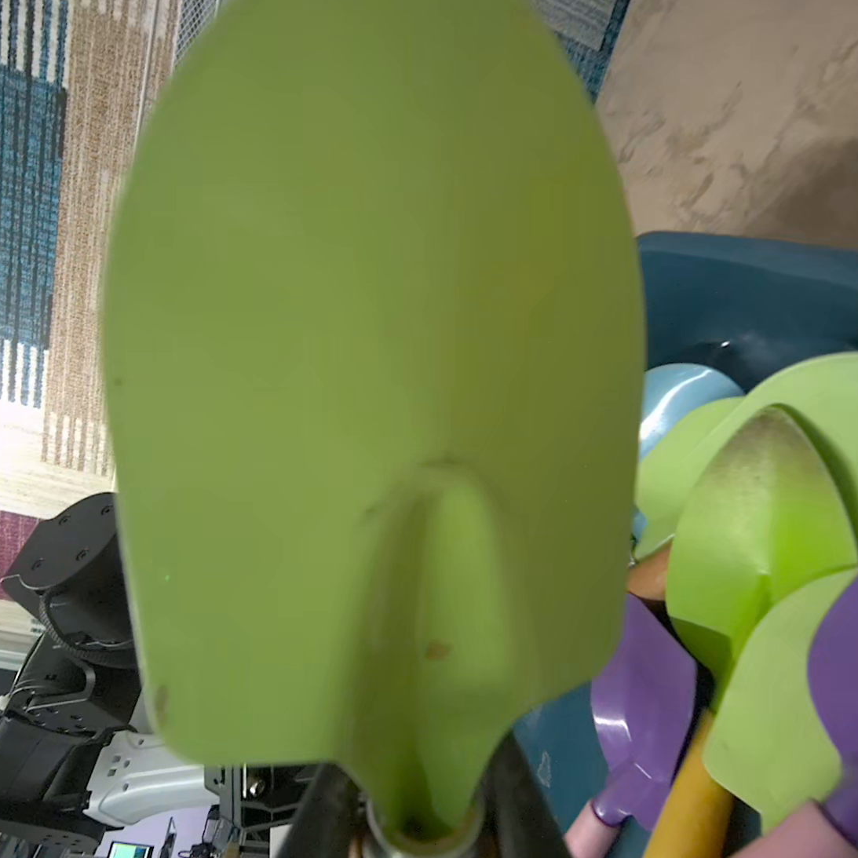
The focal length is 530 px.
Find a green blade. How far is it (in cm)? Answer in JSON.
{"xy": [766, 529], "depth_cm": 20.1}
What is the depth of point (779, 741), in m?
0.182
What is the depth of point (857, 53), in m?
0.232
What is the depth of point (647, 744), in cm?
24.1
